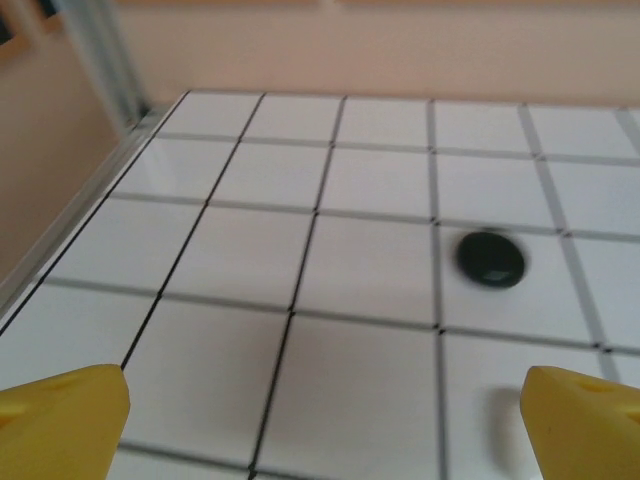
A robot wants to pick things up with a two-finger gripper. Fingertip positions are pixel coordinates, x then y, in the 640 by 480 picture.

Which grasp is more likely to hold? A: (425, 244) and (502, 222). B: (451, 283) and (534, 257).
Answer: B

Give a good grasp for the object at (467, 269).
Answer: [[441, 245], [539, 283]]

